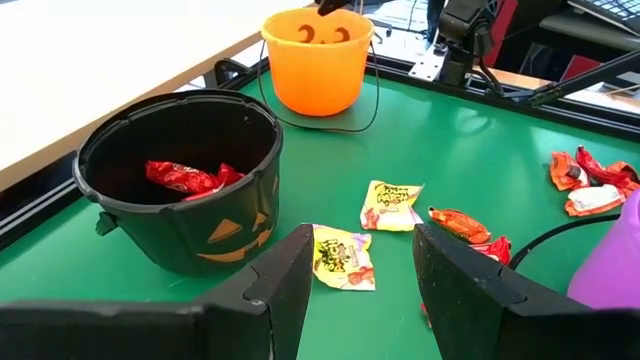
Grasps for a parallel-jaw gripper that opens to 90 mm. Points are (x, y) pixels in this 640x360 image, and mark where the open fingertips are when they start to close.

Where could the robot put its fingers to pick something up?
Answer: [[360, 193], [418, 211]]

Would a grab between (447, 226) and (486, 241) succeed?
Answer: No

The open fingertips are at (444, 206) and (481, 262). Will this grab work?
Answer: Yes

